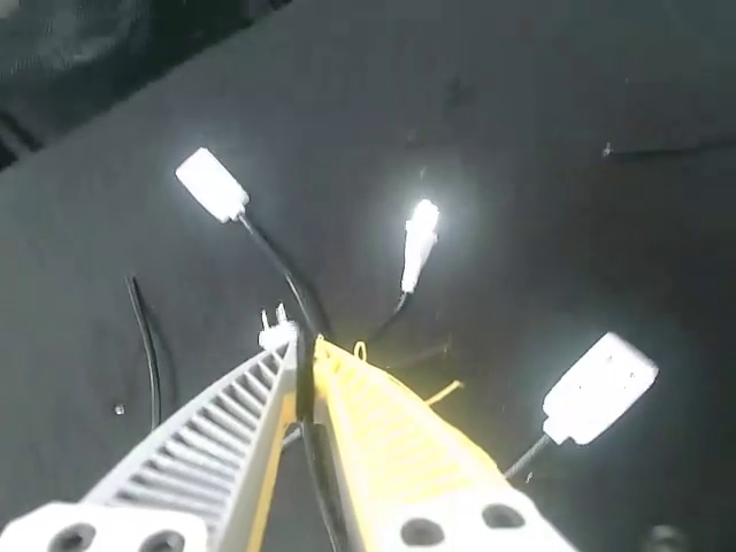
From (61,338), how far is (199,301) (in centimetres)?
12.3

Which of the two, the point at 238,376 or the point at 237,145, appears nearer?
the point at 238,376

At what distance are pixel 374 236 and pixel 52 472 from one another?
278 mm

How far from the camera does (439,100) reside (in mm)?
364

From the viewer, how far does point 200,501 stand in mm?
77

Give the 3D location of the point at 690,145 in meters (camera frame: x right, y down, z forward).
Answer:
(0.195, -0.071, 0.304)

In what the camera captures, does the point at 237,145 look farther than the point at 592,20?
Yes

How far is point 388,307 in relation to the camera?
32.5 centimetres

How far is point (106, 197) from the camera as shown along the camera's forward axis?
17.25 inches

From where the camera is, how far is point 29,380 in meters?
0.400

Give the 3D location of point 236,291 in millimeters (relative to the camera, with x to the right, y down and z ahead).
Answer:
(-81, 16, 362)

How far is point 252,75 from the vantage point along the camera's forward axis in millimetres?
429

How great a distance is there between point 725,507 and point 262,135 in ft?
1.191

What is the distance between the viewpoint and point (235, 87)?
43.1cm

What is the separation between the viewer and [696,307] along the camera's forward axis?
10.82 inches

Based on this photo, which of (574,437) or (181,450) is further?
(574,437)

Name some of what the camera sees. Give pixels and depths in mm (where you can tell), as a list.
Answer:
- white two-prong plug [274,335]
- white outlet socket [211,183]: 405 mm

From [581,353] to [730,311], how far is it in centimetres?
7.6
